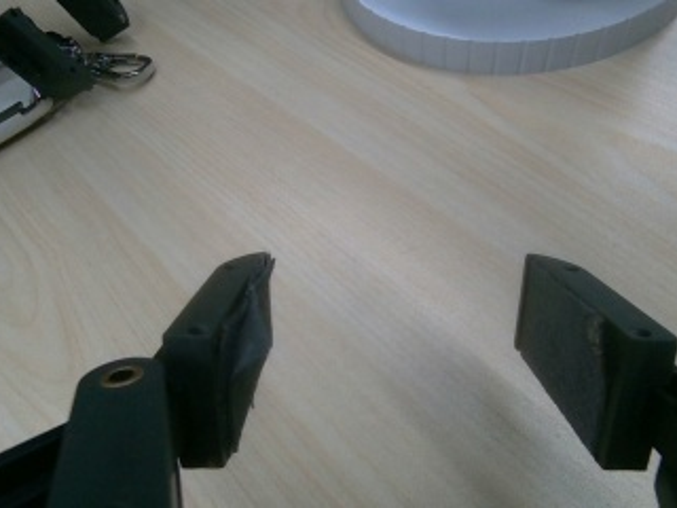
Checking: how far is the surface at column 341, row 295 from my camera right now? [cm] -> 15.4 cm
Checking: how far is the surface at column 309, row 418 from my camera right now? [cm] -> 13.6 cm
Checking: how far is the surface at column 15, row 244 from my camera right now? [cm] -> 18.9 cm
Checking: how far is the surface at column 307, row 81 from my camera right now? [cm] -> 20.8 cm
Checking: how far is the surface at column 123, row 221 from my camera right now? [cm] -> 18.6 cm
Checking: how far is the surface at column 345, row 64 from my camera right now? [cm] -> 21.0 cm
